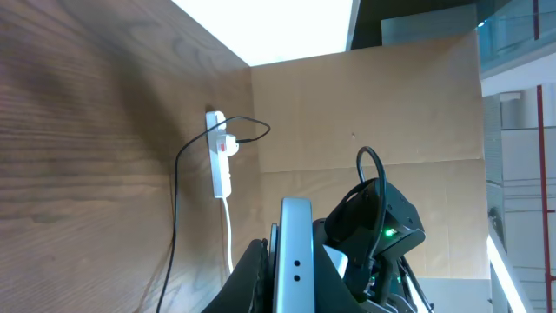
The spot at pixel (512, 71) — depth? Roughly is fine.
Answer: 236 cm
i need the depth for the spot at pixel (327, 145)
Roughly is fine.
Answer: 106 cm
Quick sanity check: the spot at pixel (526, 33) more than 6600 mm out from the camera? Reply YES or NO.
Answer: NO
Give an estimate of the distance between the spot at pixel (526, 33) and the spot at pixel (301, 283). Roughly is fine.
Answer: 387 cm
